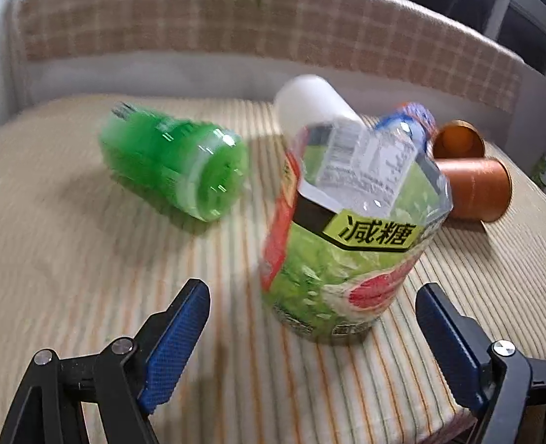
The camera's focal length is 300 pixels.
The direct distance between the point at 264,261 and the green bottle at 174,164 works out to three inches.
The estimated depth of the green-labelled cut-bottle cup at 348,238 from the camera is five inches.
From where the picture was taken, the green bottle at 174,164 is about seven inches away.
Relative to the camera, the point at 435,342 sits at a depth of three inches.
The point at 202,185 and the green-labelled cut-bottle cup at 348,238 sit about four inches from each other.
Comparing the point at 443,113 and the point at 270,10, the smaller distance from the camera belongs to the point at 270,10.
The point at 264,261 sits seven inches from the camera.
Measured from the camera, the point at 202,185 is seven inches away.
